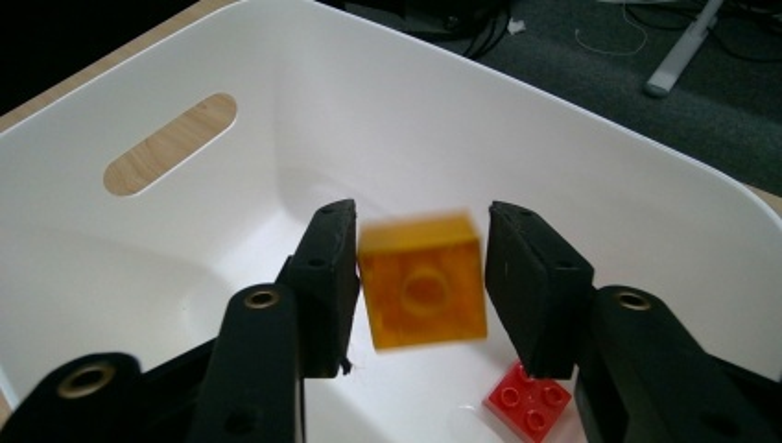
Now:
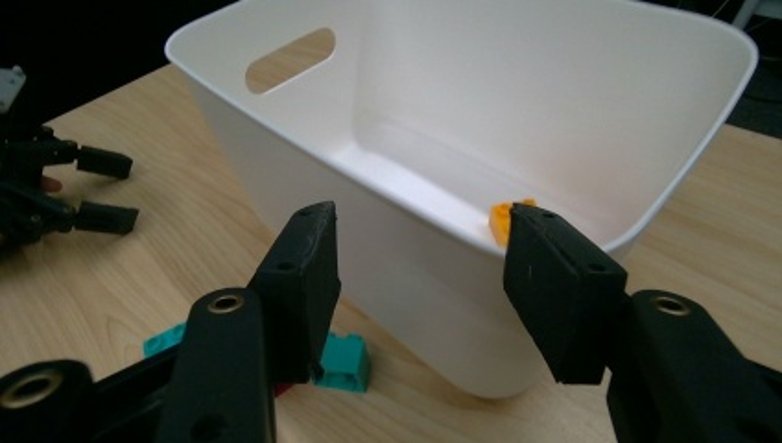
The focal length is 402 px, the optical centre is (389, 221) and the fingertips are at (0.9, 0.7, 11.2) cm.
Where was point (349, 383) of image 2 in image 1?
out of view
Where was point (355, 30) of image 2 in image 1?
[263, 87]
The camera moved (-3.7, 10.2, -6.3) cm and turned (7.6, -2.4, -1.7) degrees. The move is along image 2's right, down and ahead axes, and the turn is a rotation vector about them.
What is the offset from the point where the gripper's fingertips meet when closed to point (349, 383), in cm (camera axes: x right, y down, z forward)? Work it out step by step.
In image 1: out of view, so can't triangulate
Estimated depth ≈ 22.9 cm
Right of the camera = (x − centre x) × depth ÷ focal length = (349 − 389) × 22.9 ÷ 402 = -2.3 cm
Down from the camera = (y − centre y) × depth ÷ focal length = (383 − 221) × 22.9 ÷ 402 = 9.2 cm
Offset = (right, down, depth) − fingertips = (-2.3, 9.2, 22.9) − (0.9, 0.7, 11.2) = (-3.2, 8.5, 11.7) cm
Would the fingertips close on that exact spot? no
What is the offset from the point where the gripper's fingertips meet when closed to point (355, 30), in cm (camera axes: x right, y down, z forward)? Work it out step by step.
In image 1: (263, 87)
Lens distortion: small
Without the rotation = (263, 87) rotated by (-7.6, 2.4, 1.7) degrees = (288, 142)
Disparity in y = 142 − 30 = 112 px
Pixels from centre = 142 − 221 = -79 px
Depth = (focal length × move down − pixels from centre × move ahead) ÷ disparity = (402 × 10.2 − (-79) × (-6.3)) ÷ 112 = (4100.4 − 497.7) ÷ 112 = 3602.7 ÷ 112 = 32.2 cm
Right of the camera = (x − centre x) × depth ÷ focal length = (355 − 389) × 32.2 ÷ 402 = -2.7 cm
Down from the camera = (y − centre y) × depth ÷ focal length = (30 − 221) × 32.2 ÷ 402 = -15.3 cm
Offset = (right, down, depth) − fingertips = (-2.7, -15.3, 32.2) − (0.9, 0.7, 11.2) = (-3.6, -16.0, 21.0) cm
Would the fingertips close on that exact spot? no
